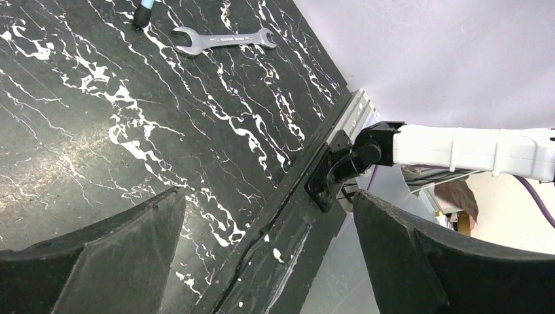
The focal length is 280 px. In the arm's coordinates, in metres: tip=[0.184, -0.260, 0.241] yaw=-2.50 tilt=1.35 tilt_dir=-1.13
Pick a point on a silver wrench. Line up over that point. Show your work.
Silver wrench: pixel (203, 42)
Where the gripper would land: (133, 235)
Offset right in the image ≈ 0.045 m
Offset up in the image ≈ 0.294 m
Image right, in the arm's axes = (cos(yaw), sin(yaw)) = (cos(-2.50), sin(-2.50)) = (-0.801, -0.598)
Image up, in the arm's axes = (-sin(yaw), cos(yaw)) = (0.598, -0.801)
Move = offset right * image right + offset up * image up = 0.045 * (-0.801, -0.598) + 0.294 * (0.598, -0.801) = (0.140, -0.262) m
Target = tip + move = (0.184, -0.260) + (0.140, -0.262) = (0.324, -0.522) m
Length of the move = sqrt(0.140^2 + (-0.262)^2) = 0.297 m
Lined up already (within 0.02 m)? 0.297 >= 0.02, so no
